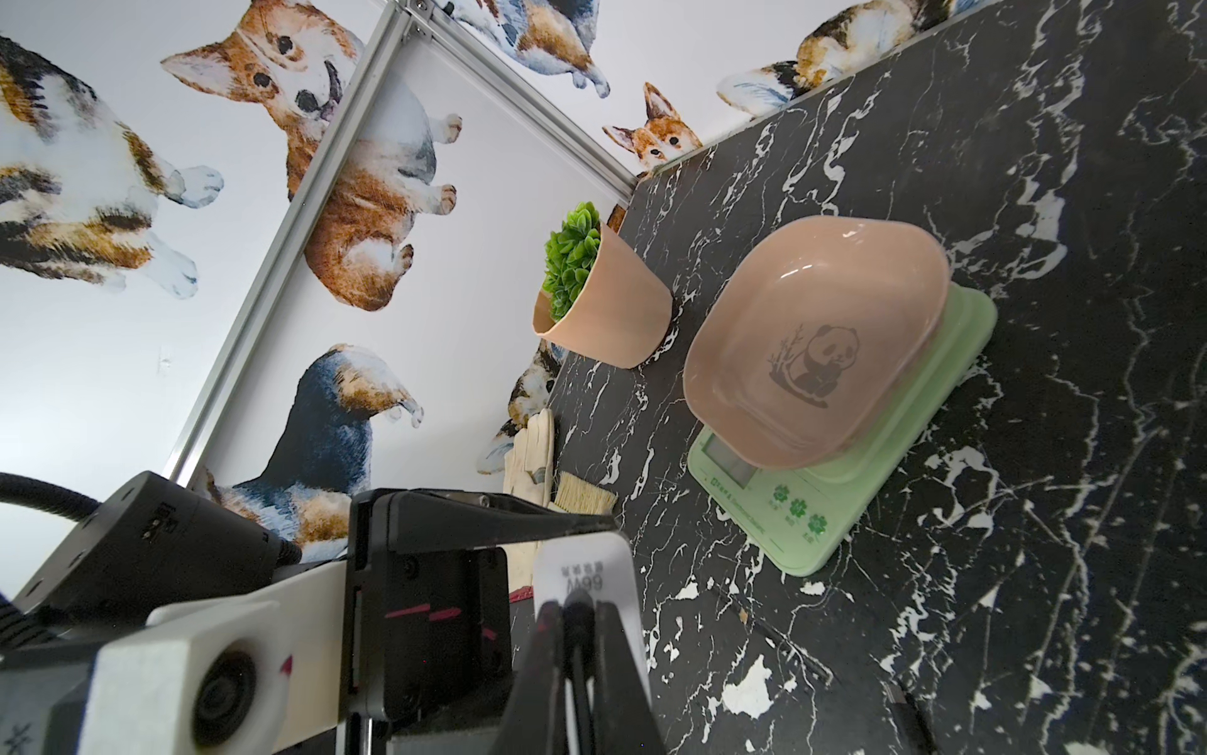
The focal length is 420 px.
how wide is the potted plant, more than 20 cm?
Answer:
No
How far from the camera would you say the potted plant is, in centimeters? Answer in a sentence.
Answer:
Measured from the camera, the potted plant is 43.1 cm away.
